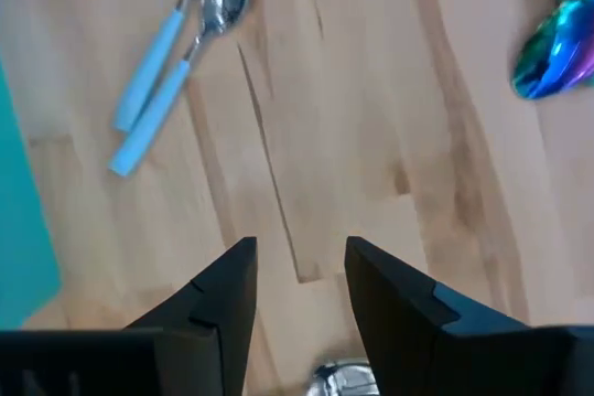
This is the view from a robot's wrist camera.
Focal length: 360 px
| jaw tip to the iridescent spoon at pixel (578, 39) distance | 22 cm |
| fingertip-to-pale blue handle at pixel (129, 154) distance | 18 cm |
